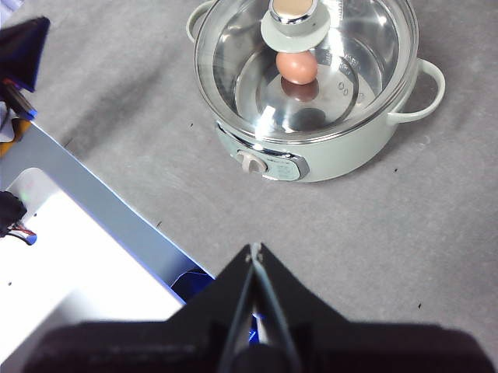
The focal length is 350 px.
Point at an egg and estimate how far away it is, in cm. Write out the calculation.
Position in the image: (297, 67)
Opposite edges: (278, 69), (317, 68)
Apparent size = sqrt((317 - 278)**2 + (69 - 68)**2) = 39 px
Physical size ~ 4.8 cm
Distance = focal length * physical size / apparent size = 350 * 4.8 / 39 = 43.1 cm
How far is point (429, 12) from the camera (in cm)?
51.9
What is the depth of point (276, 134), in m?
0.36
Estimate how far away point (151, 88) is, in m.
0.57
